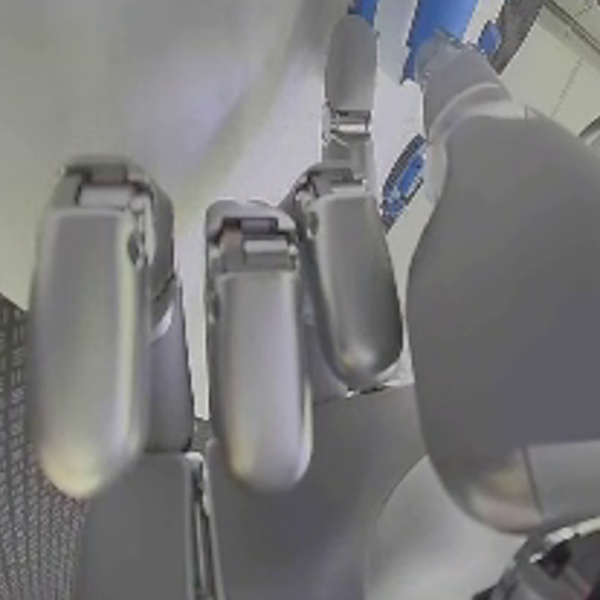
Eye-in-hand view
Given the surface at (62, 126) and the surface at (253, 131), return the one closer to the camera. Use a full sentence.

Between the surface at (62, 126) and the surface at (253, 131), the lens is nearest to the surface at (62, 126).

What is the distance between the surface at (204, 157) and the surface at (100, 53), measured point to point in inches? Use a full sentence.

The surface at (204, 157) and the surface at (100, 53) sit about 2.0 in from each other.

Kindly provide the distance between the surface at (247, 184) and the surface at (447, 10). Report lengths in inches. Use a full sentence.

The estimated distance from the surface at (447, 10) to the surface at (247, 184) is 3.6 in.

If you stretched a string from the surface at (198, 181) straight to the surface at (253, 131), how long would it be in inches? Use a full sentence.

Measured point to point, the surface at (198, 181) and the surface at (253, 131) are 0.9 in apart.

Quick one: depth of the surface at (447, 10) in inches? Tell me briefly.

The surface at (447, 10) sits 4.6 in from the camera.

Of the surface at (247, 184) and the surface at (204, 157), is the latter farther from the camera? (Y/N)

N

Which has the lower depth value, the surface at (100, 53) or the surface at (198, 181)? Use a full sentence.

Between the surface at (100, 53) and the surface at (198, 181), the one that comes first in depth is the surface at (100, 53).

